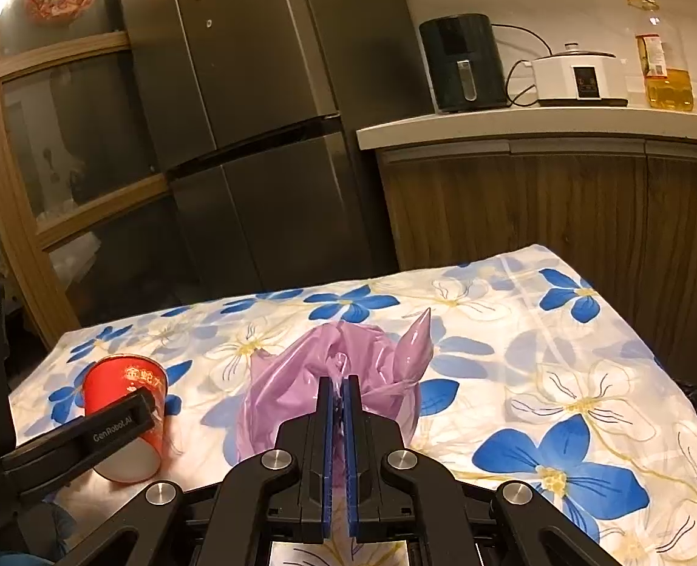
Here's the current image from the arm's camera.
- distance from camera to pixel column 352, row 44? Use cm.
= 79.4
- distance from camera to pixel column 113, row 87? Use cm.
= 100.8
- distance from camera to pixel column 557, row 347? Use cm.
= 25.7
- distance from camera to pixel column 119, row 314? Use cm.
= 113.8
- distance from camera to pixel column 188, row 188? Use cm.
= 108.1
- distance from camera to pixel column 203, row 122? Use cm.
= 90.0
